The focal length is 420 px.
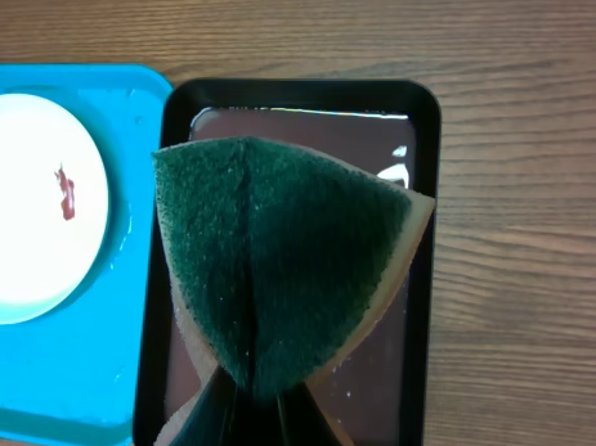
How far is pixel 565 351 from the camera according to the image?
0.293m

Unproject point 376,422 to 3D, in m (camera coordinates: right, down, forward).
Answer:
(0.054, 0.139, 0.296)

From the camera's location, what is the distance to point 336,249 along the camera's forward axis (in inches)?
3.31

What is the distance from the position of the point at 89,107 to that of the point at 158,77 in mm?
71

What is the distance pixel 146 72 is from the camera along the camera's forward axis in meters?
0.318

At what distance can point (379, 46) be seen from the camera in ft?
1.056

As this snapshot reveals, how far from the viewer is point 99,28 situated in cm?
34.4

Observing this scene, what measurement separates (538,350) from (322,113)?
221mm

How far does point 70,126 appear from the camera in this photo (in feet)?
1.066

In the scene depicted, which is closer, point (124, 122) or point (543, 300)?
point (543, 300)

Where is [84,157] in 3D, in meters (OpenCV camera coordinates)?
(-0.174, -0.054, 0.324)

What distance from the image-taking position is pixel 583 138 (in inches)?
11.98

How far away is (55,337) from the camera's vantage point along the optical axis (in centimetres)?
32.2

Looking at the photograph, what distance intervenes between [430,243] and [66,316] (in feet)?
0.932

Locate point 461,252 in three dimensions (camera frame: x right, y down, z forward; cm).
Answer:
(11.3, 2.1, 30.4)

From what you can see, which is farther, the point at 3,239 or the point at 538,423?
the point at 3,239

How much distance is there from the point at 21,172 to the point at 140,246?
12.7cm

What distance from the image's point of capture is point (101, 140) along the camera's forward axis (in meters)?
0.332

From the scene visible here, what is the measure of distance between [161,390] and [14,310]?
0.461ft

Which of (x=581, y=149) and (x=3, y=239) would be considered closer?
(x=581, y=149)

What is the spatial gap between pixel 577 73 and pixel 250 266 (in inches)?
12.77
